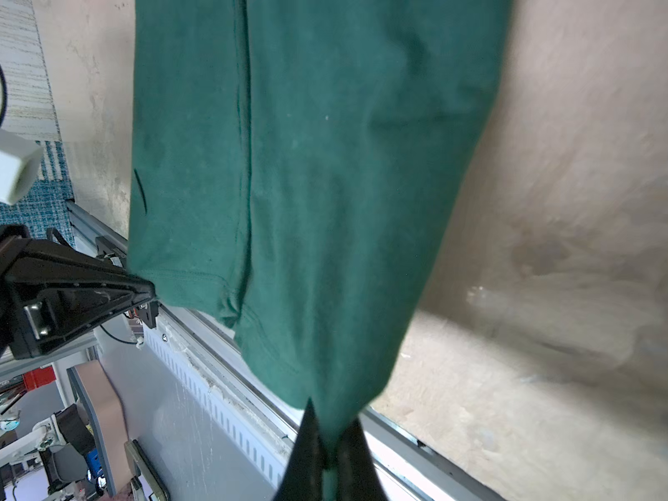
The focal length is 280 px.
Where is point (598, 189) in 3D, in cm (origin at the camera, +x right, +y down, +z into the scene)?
(7.9, -1.7, 8.5)

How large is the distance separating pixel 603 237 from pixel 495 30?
0.07 metres

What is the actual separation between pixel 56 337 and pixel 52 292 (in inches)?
1.41

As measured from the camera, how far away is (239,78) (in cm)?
13.9

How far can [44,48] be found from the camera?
42.6cm

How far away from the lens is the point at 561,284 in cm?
9.5

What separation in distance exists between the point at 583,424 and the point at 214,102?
0.710ft

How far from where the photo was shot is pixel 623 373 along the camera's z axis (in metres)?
0.09

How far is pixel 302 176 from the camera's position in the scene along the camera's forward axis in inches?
4.88

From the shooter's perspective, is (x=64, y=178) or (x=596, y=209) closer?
(x=596, y=209)

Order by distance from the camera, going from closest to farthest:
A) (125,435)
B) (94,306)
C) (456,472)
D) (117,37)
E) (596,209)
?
(596,209) → (456,472) → (94,306) → (117,37) → (125,435)

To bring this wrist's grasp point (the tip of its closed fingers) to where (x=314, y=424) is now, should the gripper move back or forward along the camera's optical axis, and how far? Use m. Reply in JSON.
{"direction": "back", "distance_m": 0.020}

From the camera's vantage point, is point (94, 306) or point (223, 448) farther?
point (223, 448)

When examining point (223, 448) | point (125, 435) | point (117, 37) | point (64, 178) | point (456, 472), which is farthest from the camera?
point (125, 435)

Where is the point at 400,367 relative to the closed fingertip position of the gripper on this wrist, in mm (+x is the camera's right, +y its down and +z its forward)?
(36, 5, 48)

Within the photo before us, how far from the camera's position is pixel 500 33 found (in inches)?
3.44

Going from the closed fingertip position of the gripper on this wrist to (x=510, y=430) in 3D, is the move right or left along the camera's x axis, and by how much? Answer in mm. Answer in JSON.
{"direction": "right", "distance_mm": 75}

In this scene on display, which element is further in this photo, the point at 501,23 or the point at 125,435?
the point at 125,435

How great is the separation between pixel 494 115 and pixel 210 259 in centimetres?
17.9

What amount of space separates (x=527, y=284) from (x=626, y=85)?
0.06 metres

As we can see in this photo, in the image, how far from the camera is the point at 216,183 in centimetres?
17.4

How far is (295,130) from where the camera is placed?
0.401 feet

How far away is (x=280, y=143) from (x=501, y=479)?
6.70 inches

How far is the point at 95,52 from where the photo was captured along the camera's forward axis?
0.993 feet

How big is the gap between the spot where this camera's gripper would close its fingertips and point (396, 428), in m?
0.08

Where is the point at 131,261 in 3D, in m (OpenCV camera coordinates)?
(-0.162, 0.008, 0.221)

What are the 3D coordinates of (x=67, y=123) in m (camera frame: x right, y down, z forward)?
(-0.423, -0.189, 0.432)
